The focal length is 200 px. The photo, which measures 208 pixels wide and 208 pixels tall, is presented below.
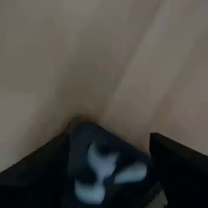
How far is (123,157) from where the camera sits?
17.0 cm

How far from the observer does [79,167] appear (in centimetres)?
16.5

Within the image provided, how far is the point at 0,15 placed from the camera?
12.3cm

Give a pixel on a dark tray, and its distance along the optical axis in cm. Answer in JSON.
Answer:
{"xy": [105, 159], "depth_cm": 16.5}

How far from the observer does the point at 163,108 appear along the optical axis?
18.6 cm

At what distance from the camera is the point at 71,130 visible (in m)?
0.16

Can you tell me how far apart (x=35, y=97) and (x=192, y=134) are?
16.2 cm

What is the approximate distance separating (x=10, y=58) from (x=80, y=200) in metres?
0.14

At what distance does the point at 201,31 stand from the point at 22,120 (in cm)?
16.5

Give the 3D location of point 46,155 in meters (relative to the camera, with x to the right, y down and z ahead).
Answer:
(-0.022, 0.019, 0.072)

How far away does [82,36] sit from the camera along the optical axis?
0.14 m

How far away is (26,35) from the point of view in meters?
0.13

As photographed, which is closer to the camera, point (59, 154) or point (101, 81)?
point (59, 154)

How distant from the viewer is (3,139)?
0.501 ft

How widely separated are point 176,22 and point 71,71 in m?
0.09

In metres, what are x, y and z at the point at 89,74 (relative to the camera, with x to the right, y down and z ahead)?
(-0.012, -0.023, 0.154)

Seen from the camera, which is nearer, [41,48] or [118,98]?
[41,48]

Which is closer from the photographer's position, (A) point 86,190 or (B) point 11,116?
(B) point 11,116
